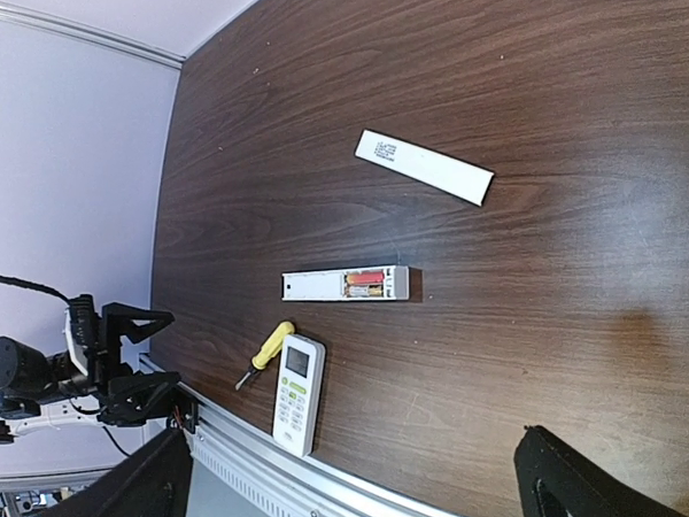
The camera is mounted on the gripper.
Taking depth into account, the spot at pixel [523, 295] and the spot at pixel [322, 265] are 21.8 centimetres apart.
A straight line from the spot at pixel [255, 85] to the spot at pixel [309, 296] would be 36.1 centimetres long.
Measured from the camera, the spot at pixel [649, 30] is 20.1 centimetres away.
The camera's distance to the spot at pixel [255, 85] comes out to 55.7 centimetres.
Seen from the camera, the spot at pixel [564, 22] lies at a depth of 25.0 centimetres.
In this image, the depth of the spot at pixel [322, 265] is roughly 42.1 centimetres.
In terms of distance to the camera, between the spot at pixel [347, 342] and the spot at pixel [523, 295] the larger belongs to the spot at pixel [347, 342].
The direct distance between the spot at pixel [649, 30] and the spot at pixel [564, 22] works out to 7.5 centimetres.
